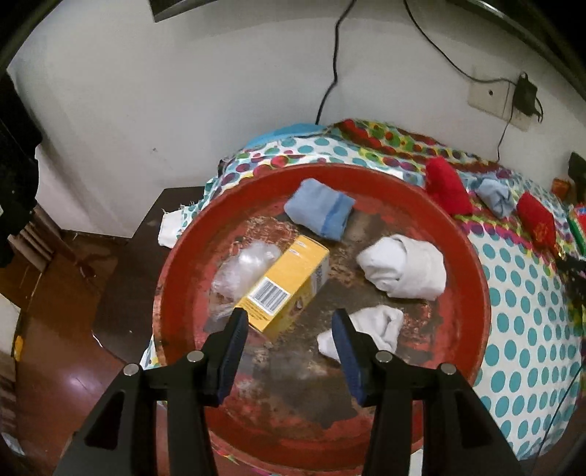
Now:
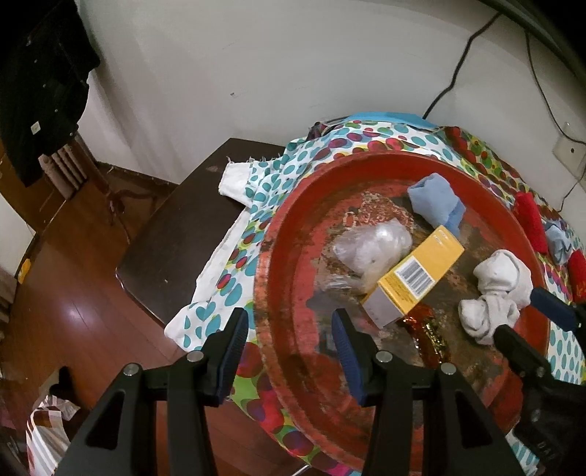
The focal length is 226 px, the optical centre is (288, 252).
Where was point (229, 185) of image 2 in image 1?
[166, 235]
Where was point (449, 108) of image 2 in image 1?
[339, 103]
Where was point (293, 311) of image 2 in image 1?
[194, 337]
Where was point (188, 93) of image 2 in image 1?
[120, 156]
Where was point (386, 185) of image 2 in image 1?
[272, 205]
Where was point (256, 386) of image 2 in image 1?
hidden
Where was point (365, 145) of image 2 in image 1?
[251, 173]
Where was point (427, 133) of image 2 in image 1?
[316, 138]
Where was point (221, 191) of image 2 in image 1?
[160, 243]
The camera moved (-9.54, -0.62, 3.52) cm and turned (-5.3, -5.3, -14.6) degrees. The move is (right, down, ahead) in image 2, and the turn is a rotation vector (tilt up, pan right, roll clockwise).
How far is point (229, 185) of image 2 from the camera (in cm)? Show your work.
In image 1: (166, 235)
Lens distortion: too large to triangulate
Depth ≈ 46.4 cm
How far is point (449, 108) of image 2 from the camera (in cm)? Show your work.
In image 1: (339, 103)
Lens distortion: too large to triangulate
Depth ≈ 26.0 cm
